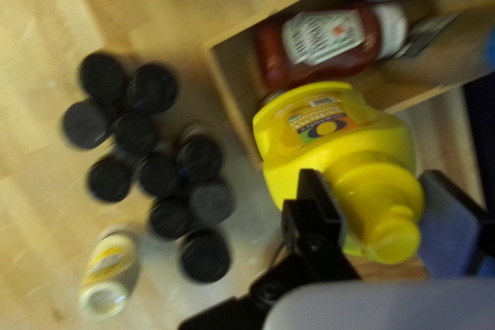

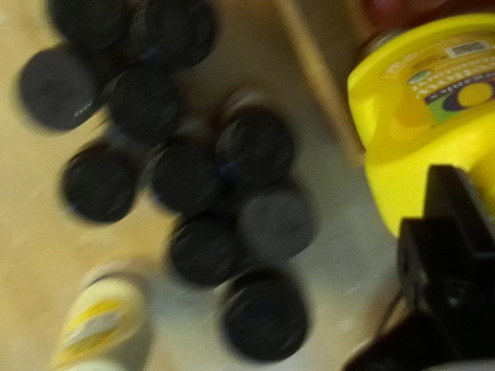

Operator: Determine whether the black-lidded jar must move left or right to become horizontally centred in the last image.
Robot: Right.
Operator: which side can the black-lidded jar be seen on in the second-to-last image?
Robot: Left.
